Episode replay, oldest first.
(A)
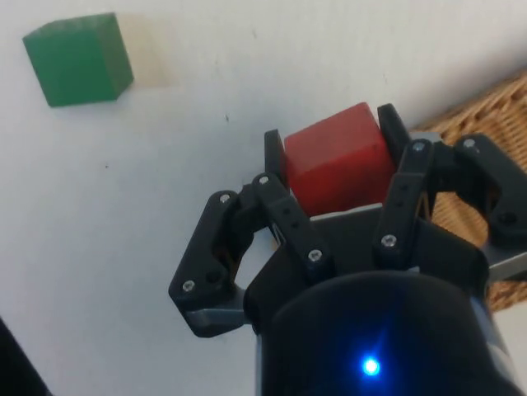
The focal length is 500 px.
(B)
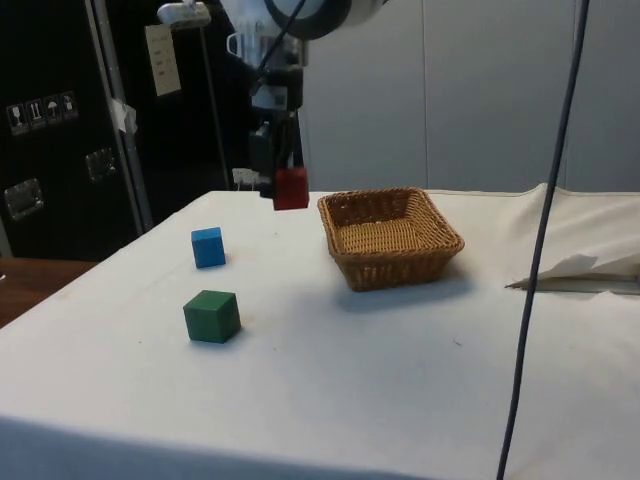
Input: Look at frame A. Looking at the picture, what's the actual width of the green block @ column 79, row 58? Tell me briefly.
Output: Something like 65 millimeters.
